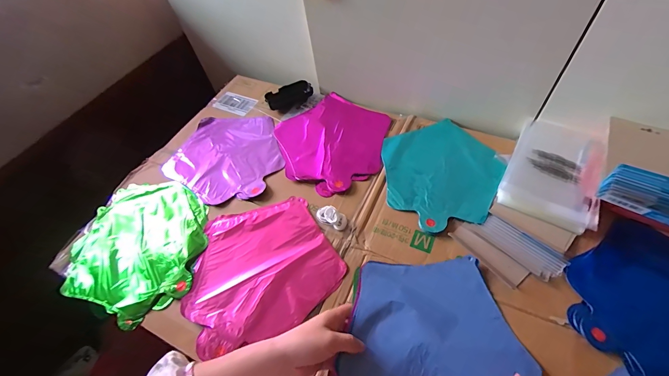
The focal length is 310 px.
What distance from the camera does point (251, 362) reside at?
1.181 feet

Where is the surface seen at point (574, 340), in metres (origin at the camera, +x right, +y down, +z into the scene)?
(0.312, 0.199, 0.403)

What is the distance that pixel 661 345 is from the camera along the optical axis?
1.303 feet

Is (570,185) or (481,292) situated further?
(570,185)

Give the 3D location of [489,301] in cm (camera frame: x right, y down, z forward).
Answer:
(21.5, 15.8, 43.1)

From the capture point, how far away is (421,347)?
0.39m

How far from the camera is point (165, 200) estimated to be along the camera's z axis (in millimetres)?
605

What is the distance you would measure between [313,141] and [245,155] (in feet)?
0.48

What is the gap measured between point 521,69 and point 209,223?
2.158 feet

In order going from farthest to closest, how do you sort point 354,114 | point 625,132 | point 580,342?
point 354,114 > point 625,132 > point 580,342

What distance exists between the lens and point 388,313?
416 millimetres

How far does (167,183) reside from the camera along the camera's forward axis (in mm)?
638

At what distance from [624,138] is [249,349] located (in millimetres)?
634

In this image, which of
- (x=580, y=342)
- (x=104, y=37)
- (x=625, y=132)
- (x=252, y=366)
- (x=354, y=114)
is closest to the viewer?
(x=252, y=366)

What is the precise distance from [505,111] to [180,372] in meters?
0.70

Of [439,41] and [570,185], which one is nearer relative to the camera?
[570,185]

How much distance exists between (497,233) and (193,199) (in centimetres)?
54.6

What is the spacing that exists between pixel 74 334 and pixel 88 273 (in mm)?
859

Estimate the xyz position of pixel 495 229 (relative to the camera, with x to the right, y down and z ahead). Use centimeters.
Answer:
(25.9, 6.6, 49.8)

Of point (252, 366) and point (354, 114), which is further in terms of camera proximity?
point (354, 114)

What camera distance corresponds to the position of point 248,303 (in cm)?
47.1

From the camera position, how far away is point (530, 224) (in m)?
0.50

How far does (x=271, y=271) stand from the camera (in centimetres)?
49.7
